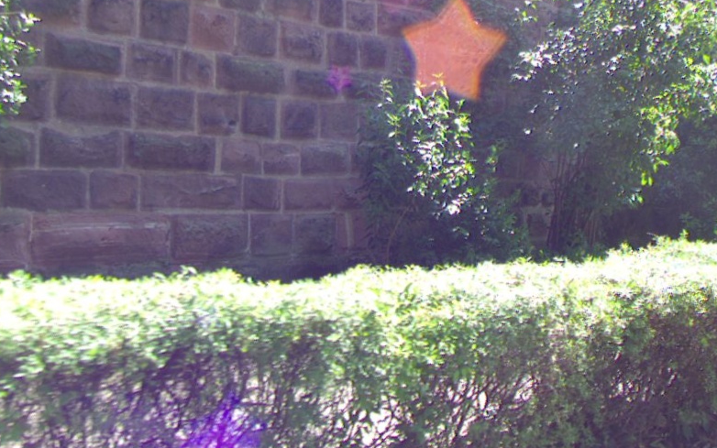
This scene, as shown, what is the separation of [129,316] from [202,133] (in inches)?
78.9

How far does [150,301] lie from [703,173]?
10.5 metres

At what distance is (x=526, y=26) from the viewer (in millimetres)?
12851

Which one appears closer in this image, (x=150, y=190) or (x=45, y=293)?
(x=45, y=293)

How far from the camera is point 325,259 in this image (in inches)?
403

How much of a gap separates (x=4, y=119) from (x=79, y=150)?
5.80ft

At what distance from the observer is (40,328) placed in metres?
7.61

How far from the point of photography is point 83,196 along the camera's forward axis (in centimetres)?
796

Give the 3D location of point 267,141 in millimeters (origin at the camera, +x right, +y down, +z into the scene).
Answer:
(-973, -838, 9518)

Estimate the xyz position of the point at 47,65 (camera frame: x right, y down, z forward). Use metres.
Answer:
(-2.71, -1.32, 7.64)

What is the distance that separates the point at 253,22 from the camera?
9286 mm

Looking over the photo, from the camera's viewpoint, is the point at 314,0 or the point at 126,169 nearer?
the point at 126,169

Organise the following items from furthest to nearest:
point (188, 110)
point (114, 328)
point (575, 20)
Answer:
1. point (575, 20)
2. point (188, 110)
3. point (114, 328)

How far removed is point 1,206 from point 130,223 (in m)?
1.27

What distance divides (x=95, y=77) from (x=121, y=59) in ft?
1.04

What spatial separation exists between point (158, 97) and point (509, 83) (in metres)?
4.82

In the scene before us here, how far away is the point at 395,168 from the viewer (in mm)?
8888

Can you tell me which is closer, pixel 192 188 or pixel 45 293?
pixel 45 293

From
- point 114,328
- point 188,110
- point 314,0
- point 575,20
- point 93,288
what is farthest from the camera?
point 575,20

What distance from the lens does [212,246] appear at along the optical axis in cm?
899

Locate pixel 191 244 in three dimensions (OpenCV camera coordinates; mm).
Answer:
(-1648, 191, 8820)

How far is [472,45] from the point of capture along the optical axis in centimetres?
1029

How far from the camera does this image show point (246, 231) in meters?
9.33
